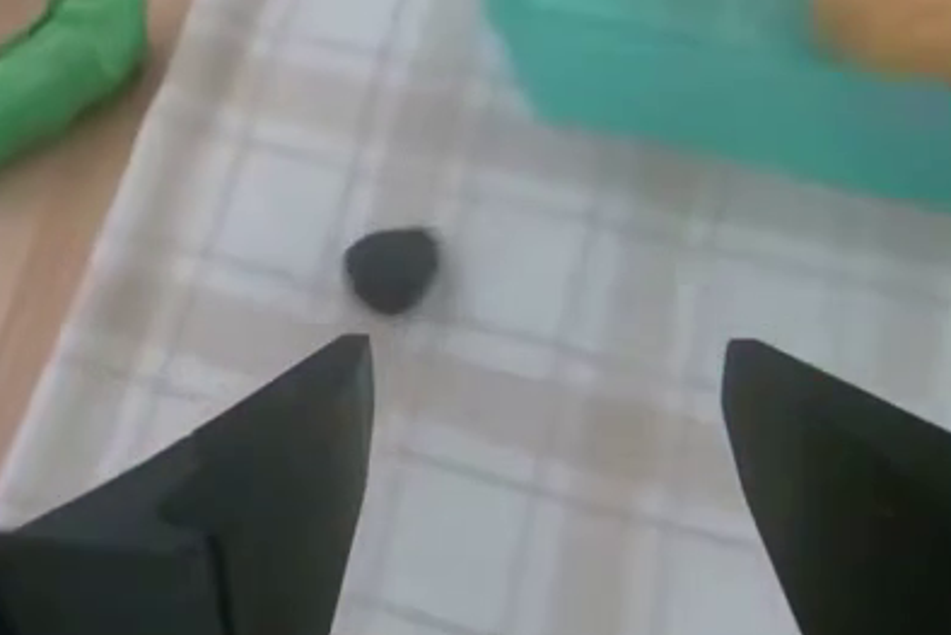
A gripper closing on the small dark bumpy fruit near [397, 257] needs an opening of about 0.026 m.
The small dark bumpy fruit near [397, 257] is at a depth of 0.224 m.
